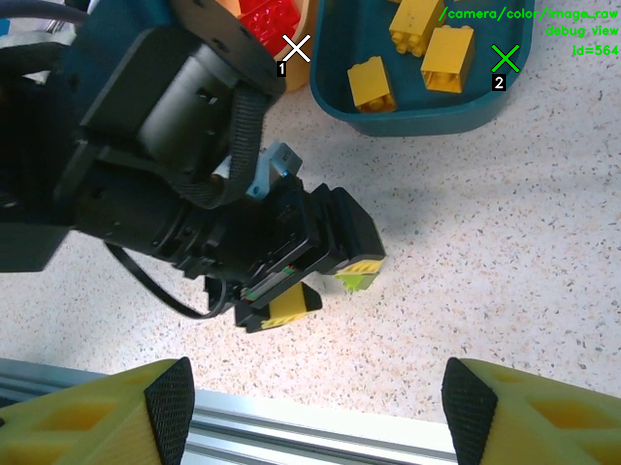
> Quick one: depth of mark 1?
13.5 in
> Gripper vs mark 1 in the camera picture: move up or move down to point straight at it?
up
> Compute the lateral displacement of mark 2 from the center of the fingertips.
6.2 in right
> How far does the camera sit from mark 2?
12.3 in
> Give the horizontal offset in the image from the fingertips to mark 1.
0.7 in left
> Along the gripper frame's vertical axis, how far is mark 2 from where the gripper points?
2.6 in up
